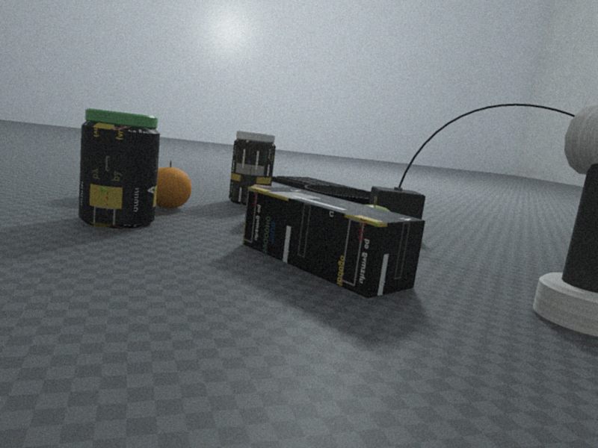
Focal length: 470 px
Could you tell me how far apart the box located at (x=335, y=239) and the surface at (x=349, y=277) really are, in millimetres? 38
Estimate depth: the box located at (x=335, y=239). (Unit: millimetres) 440
How far back from the lens is the jar located at (x=251, y=163), in millimetres? 803
Out of the surface at (x=353, y=316) and the surface at (x=70, y=195), which one is the farther away? surface at (x=70, y=195)
Is the surface at (x=349, y=277) set back farther from the camera than the surface at (x=171, y=151)? (Y/N) N.
Depth-wise, which is further back, the surface at (x=196, y=298) or the surface at (x=500, y=375)? surface at (x=196, y=298)
How far away from the viewer does the surface at (x=303, y=181) sit, in millimetres? 1192
